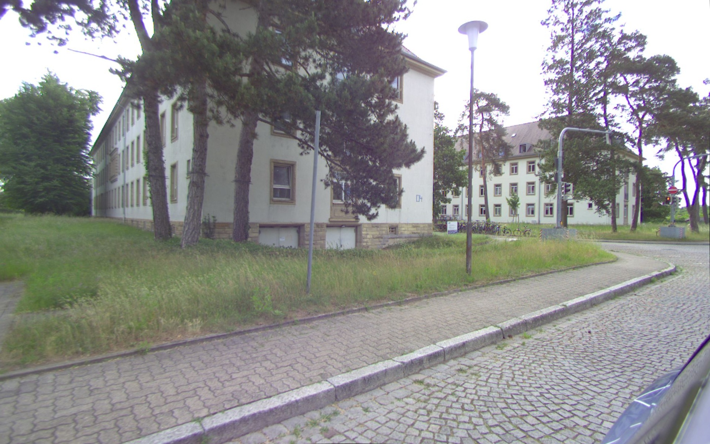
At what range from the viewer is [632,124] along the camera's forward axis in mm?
32666

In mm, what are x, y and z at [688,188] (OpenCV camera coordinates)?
(31363, -2640, 33998)

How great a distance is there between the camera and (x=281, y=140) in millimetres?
19439

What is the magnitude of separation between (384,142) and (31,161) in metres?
44.8

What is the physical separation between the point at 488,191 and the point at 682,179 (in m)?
38.1

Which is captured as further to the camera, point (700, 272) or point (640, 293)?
point (700, 272)

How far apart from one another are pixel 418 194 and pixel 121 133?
101ft

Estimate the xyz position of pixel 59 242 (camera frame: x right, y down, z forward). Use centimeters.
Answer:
(-1013, 85, 1278)

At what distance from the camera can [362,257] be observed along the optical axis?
28.8 ft

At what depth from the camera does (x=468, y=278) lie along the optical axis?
301 inches

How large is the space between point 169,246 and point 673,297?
12941 mm

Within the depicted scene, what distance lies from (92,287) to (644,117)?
4563cm

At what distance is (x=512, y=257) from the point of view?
10214mm

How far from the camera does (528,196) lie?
61.7 m

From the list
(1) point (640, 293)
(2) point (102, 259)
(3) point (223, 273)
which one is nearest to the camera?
(3) point (223, 273)

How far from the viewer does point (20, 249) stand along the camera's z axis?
423 inches

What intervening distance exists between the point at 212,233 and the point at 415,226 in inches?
560

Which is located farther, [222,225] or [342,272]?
[222,225]

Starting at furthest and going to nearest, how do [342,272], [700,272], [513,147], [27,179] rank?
[513,147] > [27,179] > [700,272] > [342,272]

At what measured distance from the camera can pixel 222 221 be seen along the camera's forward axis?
17.5 meters

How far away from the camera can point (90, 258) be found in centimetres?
882

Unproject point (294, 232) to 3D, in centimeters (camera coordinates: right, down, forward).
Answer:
(-313, 79, 2040)

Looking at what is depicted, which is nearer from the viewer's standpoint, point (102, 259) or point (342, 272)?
point (342, 272)
